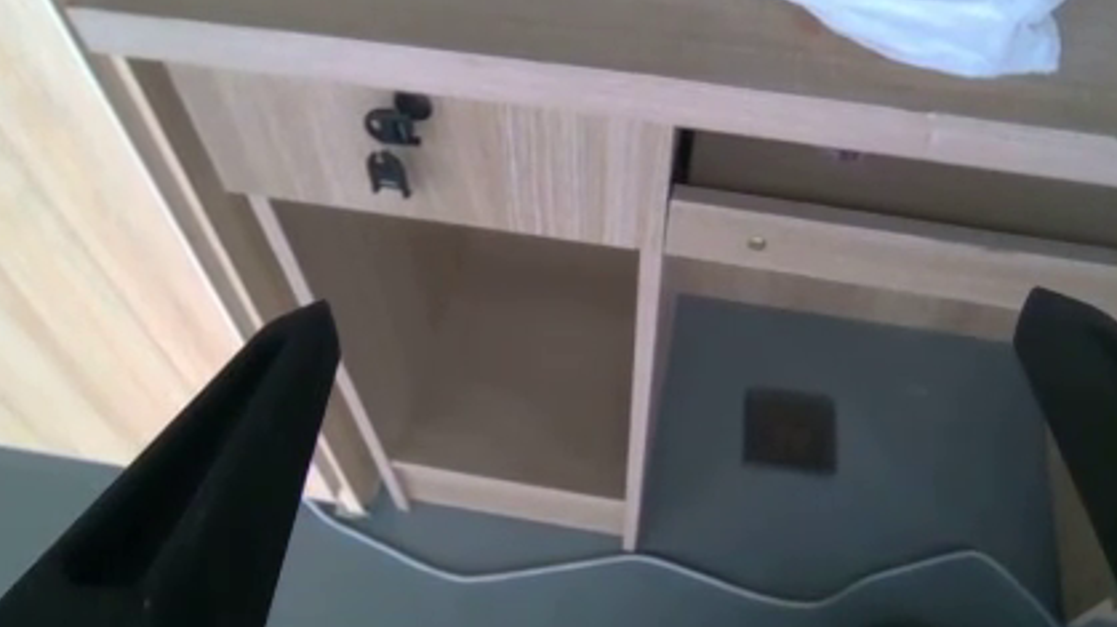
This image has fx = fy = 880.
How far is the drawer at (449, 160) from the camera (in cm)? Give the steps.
True span ≈ 26.6 cm
Edges: (199, 128), (664, 188)
Span in pixels = √((664 - 199)² + (188 - 128)²) = 469 px
Depth = focal length · true span / span in pixels = 880 · 26.6 / 469 = 49.9 cm
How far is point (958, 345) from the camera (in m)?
1.101
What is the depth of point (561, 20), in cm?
41.7
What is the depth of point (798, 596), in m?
0.926
